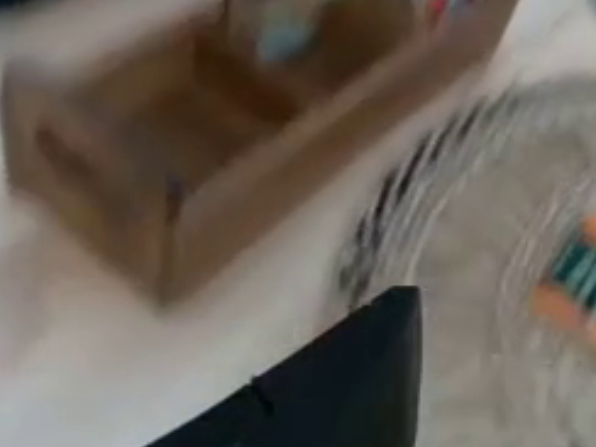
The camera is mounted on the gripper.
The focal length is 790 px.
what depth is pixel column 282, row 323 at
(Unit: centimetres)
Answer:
approximately 29.6 cm
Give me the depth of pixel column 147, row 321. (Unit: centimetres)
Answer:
approximately 29.0 cm
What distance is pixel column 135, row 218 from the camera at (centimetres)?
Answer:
approximately 27.0 cm
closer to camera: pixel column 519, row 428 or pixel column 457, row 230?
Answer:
pixel column 519, row 428
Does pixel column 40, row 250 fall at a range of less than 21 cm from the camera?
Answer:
no
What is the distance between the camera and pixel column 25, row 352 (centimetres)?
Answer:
approximately 27.8 cm
